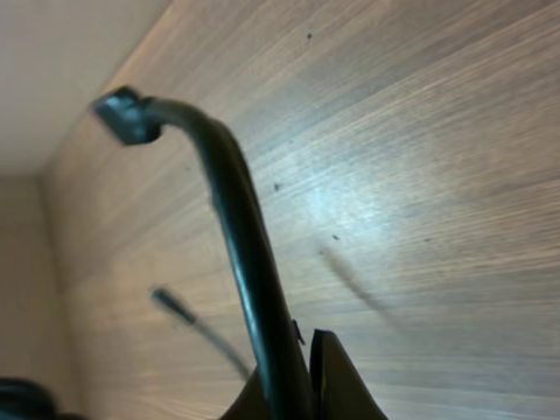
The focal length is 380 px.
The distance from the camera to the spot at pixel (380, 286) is 0.307 m.
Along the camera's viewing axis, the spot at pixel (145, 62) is 0.530 m out.
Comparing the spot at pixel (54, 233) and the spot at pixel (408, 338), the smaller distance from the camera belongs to the spot at pixel (408, 338).
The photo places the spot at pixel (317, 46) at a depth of 0.326 m.
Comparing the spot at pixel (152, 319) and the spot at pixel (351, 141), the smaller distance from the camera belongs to the spot at pixel (351, 141).
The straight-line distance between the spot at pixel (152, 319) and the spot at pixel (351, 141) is 0.445 m.
